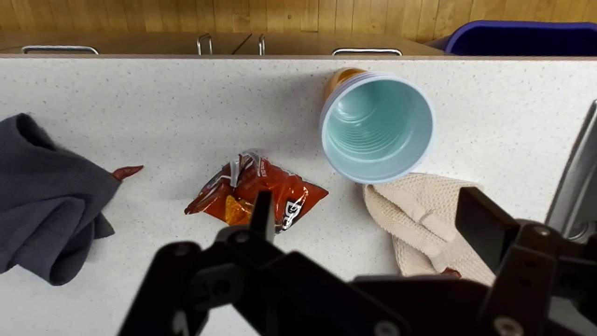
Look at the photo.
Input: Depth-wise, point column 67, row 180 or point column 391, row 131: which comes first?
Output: point column 391, row 131
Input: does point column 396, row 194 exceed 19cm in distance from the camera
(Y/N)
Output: Y.
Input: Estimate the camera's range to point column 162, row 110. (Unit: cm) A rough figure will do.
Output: 40
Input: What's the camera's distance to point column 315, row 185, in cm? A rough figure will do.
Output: 43
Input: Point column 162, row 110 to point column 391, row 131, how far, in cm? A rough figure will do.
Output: 26
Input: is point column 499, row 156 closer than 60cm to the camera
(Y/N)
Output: Y.
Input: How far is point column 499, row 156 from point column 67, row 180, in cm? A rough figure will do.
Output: 54
